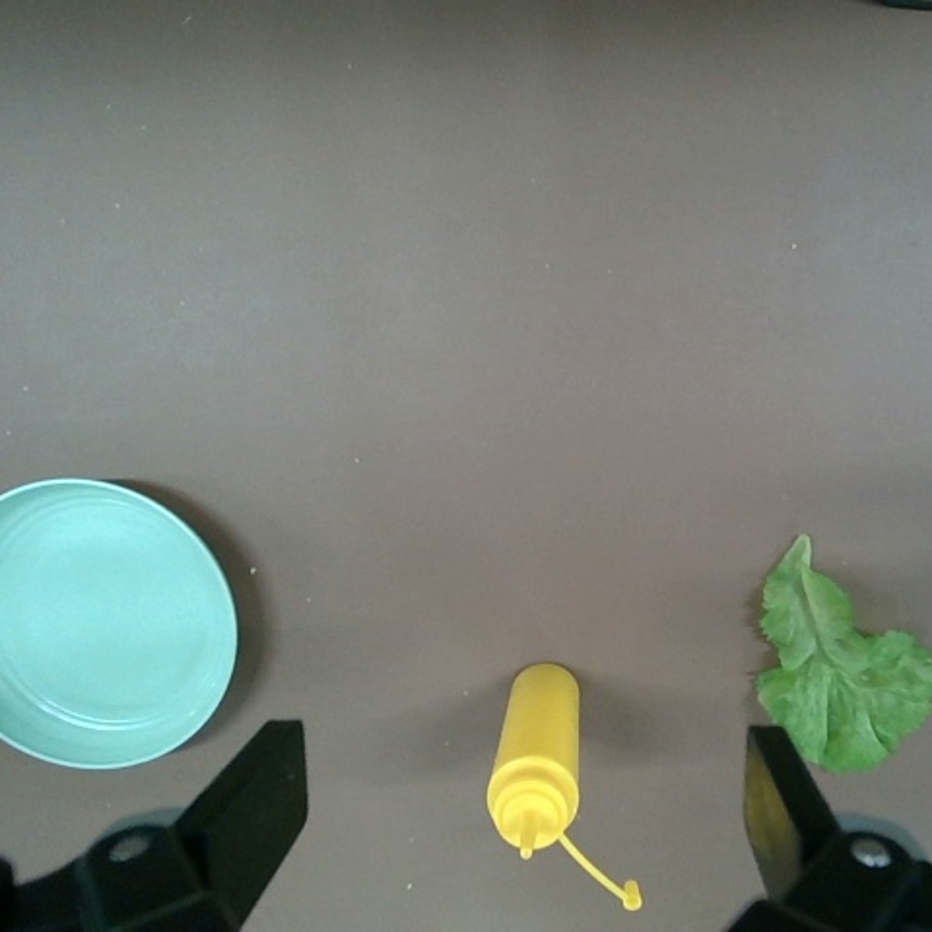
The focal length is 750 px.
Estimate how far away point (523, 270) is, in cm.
48.2
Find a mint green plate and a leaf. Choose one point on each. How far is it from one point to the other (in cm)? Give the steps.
Mint green plate: at (96, 612), depth: about 51.0 cm
Leaf: at (845, 690), depth: about 51.1 cm
Difference in the image plane: about 51.5 cm
Depth difference = 51.1 - 51.0 = 0.1 cm
Straight-line distance = sqrt(difference in the image plane^2 + depth difference^2) = sqrt(51.5^2 + 0.1^2) = 51.5 cm
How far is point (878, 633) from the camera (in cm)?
51.3
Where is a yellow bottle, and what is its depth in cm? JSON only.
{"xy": [531, 795], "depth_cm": 37.3}
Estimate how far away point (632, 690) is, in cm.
52.1
